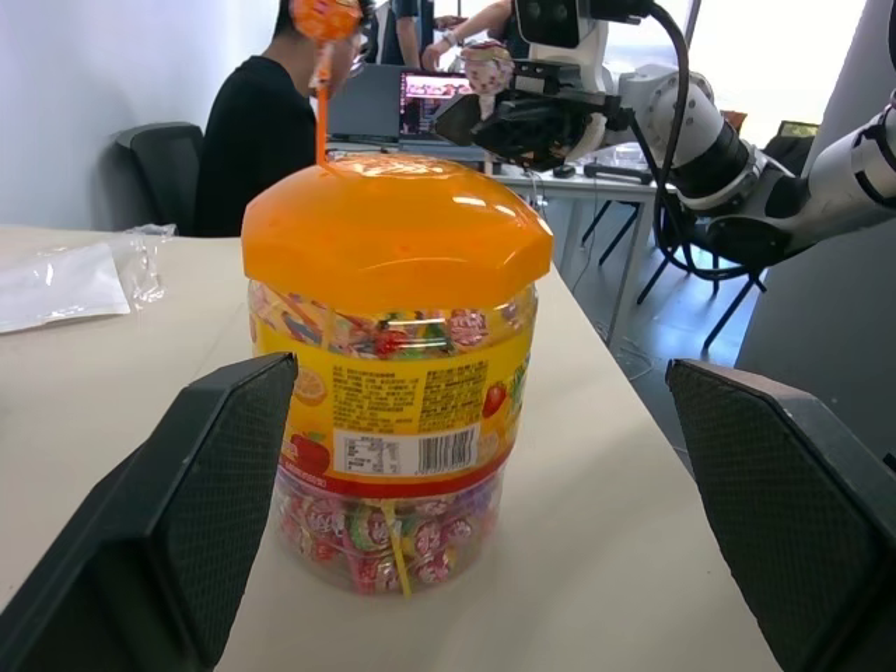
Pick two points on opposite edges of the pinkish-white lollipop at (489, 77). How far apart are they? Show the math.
Real size ≈ 2.6 cm
Edges: (471, 84), (513, 69)
Size in the image = √((513 − 471)² + (84 − 69)²) = 45 px
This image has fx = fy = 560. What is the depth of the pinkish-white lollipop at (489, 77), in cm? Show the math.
Depth = focal length × real size / size in the image = 560 × 2.6 / 45 = 32.4 cm
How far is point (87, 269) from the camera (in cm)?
59.2
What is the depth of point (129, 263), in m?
0.611
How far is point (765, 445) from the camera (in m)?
0.072
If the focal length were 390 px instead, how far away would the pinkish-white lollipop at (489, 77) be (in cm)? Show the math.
Depth = focal length × real size / size in the image = 390 × 2.6 / 45 = 22.5 cm
